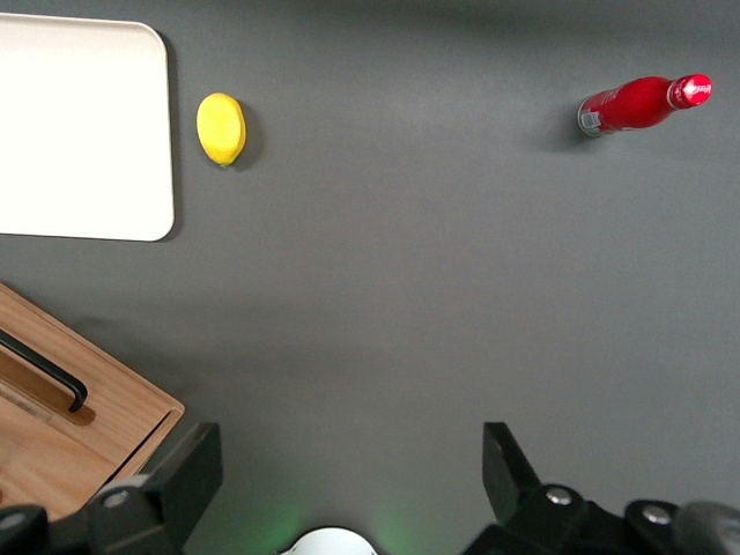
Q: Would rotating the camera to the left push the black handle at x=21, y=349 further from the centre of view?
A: no
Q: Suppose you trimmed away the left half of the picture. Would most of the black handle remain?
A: no
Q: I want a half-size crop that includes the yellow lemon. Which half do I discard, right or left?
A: right
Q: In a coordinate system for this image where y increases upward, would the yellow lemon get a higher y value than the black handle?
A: yes
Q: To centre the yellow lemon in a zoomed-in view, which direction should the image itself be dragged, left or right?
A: right
